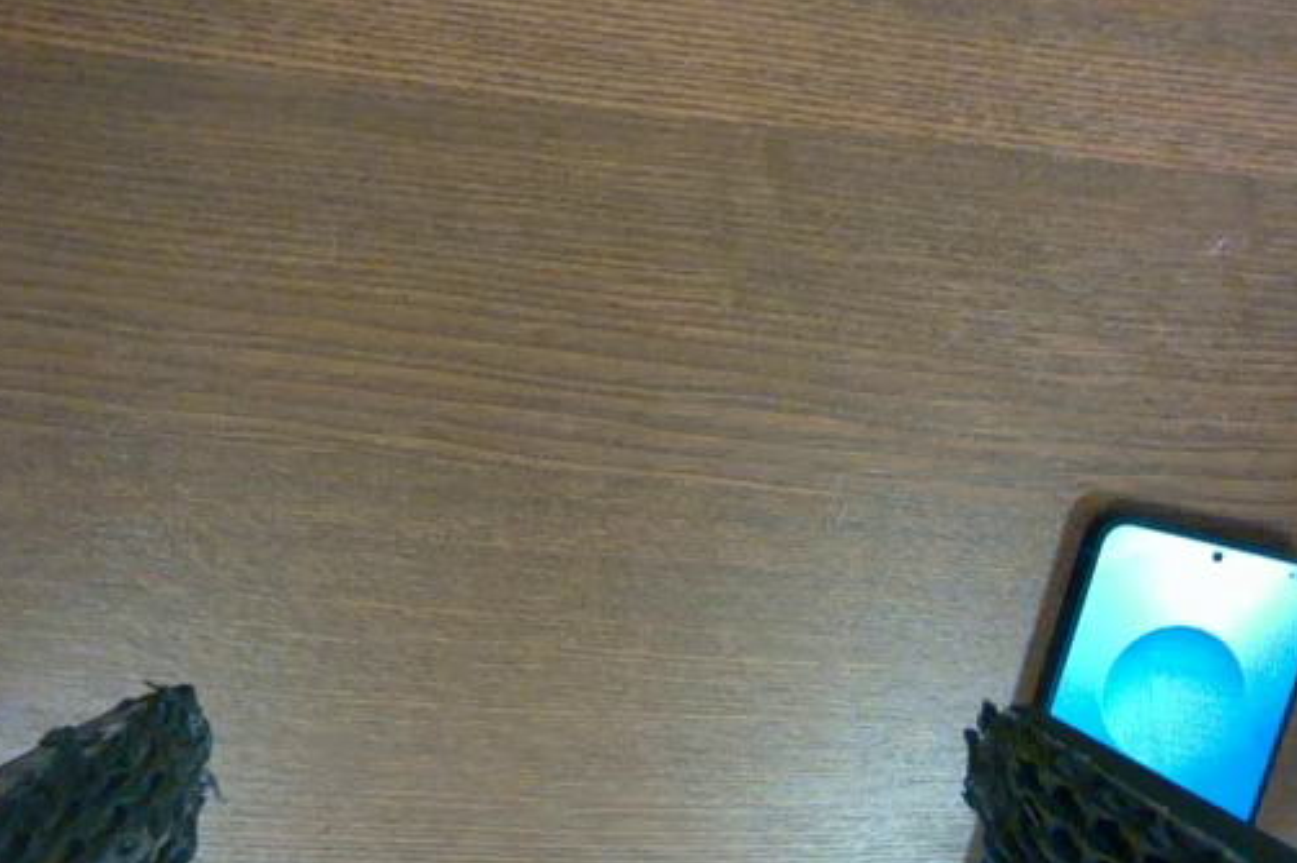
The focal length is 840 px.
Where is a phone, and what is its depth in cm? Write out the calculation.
Location: (1189, 608)
Edge pixels: (1060, 617), (1294, 697)
Apparent size = sqrt((1294 - 1060)^2 + (697 - 617)^2) = 247 px
True size ≈ 7.9 cm
Depth = focal length * true size / apparent size = 840 * 7.9 / 247 = 26.9 cm
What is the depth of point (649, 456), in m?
0.251
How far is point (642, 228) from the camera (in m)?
0.243
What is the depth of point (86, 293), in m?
0.237
